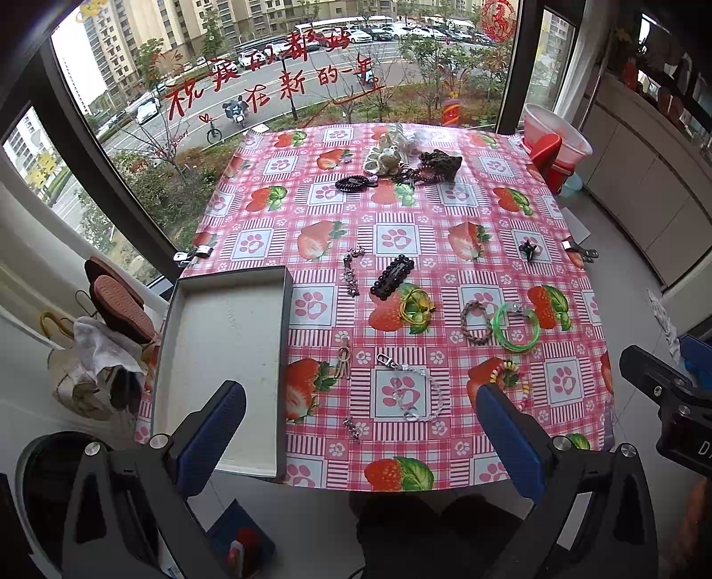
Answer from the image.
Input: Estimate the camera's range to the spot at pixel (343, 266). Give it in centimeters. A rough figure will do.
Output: approx. 43 cm
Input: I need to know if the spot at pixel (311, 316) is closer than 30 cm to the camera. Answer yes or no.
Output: no
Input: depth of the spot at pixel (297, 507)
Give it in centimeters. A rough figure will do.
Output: approx. 72 cm
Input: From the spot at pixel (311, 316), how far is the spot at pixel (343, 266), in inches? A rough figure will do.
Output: approx. 4 in
